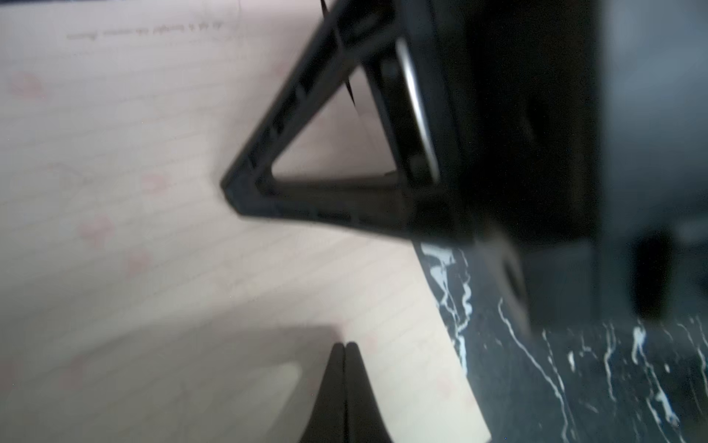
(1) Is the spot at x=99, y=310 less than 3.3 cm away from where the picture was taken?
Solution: No.
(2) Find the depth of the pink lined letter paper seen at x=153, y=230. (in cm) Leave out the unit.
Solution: 8.7
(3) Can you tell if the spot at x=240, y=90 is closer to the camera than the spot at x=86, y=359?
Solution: No.
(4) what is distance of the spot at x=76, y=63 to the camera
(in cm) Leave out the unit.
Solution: 8.9
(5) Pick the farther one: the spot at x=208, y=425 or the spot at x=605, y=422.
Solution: spot at x=605, y=422
